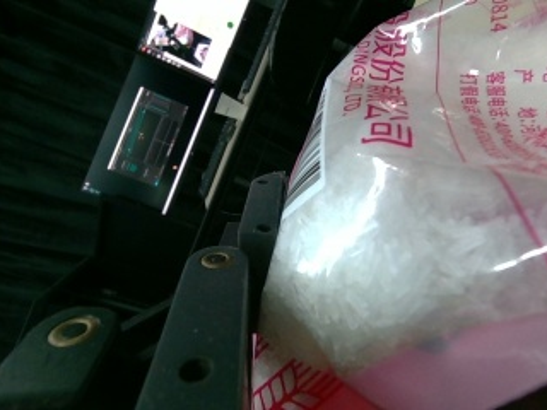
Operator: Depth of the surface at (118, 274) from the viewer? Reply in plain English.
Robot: Around 1.81m.
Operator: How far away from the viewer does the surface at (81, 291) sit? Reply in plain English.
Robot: Somewhere near 1.71m.
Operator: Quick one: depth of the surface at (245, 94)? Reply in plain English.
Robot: About 1.49m from the camera.
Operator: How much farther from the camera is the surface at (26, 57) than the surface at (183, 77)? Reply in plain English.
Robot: Just about 0.26m.
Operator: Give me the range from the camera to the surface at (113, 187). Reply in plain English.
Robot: 1.68m from the camera.
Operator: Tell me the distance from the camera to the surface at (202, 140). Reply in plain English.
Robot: 1.71m.
